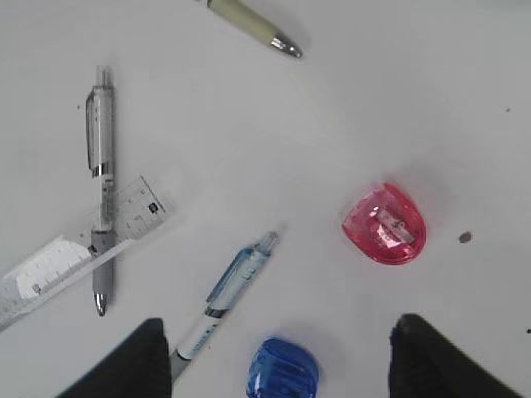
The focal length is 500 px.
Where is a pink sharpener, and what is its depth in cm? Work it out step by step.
Position in the image: (385, 225)
Edges: (361, 200), (417, 255)
Span in pixels = √((417 - 361)² + (255 - 200)²) = 78 px
Physical span ≈ 4.1 cm
Depth = focal length · physical span / span in pixels = 500 · 4.1 / 78 = 26.3 cm
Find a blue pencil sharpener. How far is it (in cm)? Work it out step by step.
Position in the image: (283, 375)
Edges: (250, 366), (315, 388)
Span in pixels = √((315 - 250)² + (388 - 366)²) = 69 px
Physical span ≈ 4.0 cm
Depth = focal length · physical span / span in pixels = 500 · 4.0 / 69 = 29.0 cm
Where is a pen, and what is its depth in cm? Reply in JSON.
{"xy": [251, 259], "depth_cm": 28.7}
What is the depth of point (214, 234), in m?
0.297
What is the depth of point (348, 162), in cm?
27.7
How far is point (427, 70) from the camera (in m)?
0.263
